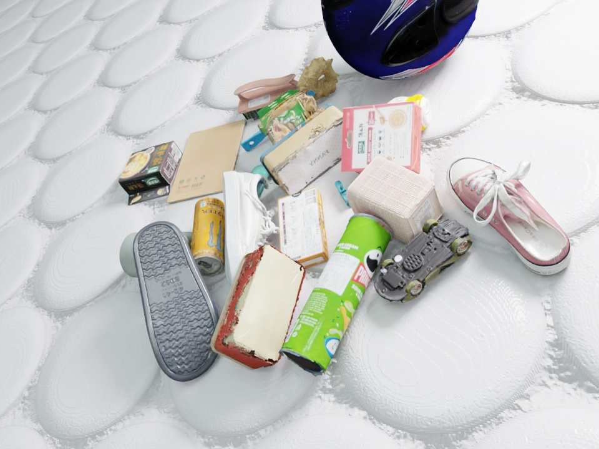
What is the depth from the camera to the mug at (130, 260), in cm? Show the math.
Edges: (124, 272), (190, 231)
Real span across the view ≈ 14.2 cm
Apparent span = sqrt((190 - 124)^2 + (272 - 231)^2) = 78 px
Focal length ≈ 570 px
Distance = focal length * real span / apparent span = 570 * 14.2 / 78 = 103.8 cm
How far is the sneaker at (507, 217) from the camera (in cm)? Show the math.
Edges: (482, 160), (542, 274)
Real span across the view ≈ 17.8 cm
Apparent span = sqrt((542 - 482)^2 + (274 - 160)^2) = 129 px
Distance = focal length * real span / apparent span = 570 * 17.8 / 129 = 78.7 cm
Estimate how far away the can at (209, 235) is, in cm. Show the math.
Edges: (207, 196), (206, 276)
Real span across the view ≈ 14.2 cm
Apparent span = sqrt((207 - 206)^2 + (276 - 196)^2) = 80 px
Distance = focal length * real span / apparent span = 570 * 14.2 / 80 = 101.2 cm
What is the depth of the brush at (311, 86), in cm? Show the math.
Edges: (243, 115), (338, 79)
Real span across the view ≈ 20.6 cm
Apparent span = sqrt((338 - 243)^2 + (115 - 79)^2) = 102 px
Distance = focal length * real span / apparent span = 570 * 20.6 / 102 = 115.1 cm
